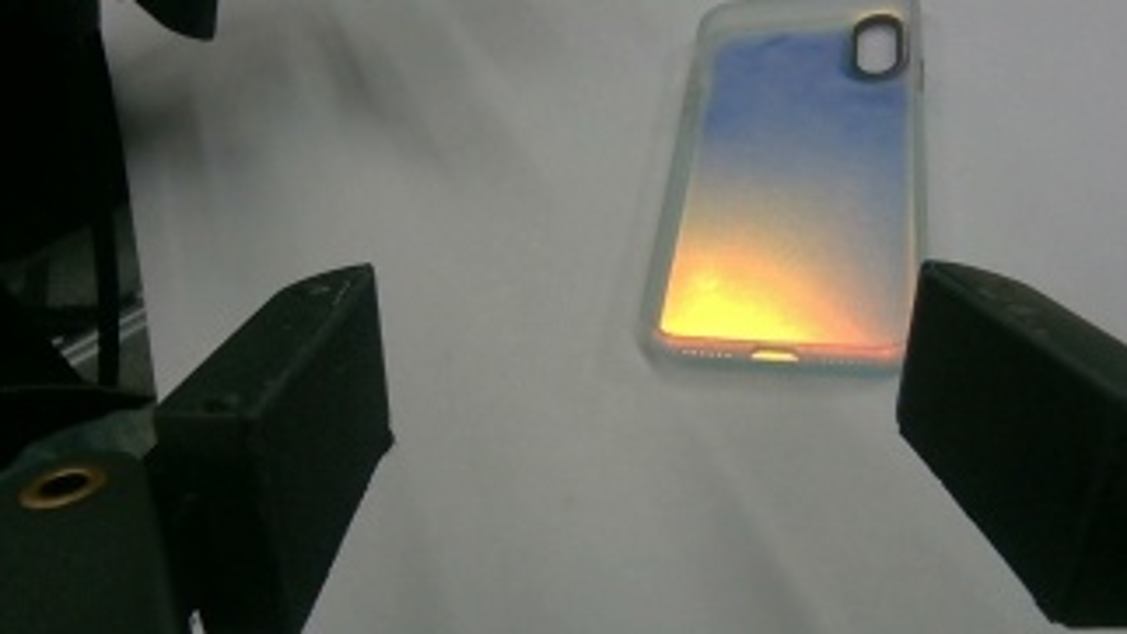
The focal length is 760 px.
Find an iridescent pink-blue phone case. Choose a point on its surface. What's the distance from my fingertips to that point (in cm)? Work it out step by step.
Where the fingertips would meet: pixel (650, 373), depth: about 11.2 cm
Iridescent pink-blue phone case: pixel (796, 194), depth: about 22.9 cm
Forward = object depth - fingertip depth = 22.9 - 11.2 = 11.7 cm
Right of the fingertips: about 5.3 cm
Down from the fingertips: about -4.7 cm
Total distance = sqrt(forward^2 + right^2 + down^2) = sqrt(11.7^2 + 5.3^2 + (-4.7)^2) = 13.7 cm
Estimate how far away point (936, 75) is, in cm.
24.2
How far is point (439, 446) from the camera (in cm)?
21.1
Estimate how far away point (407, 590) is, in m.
0.190
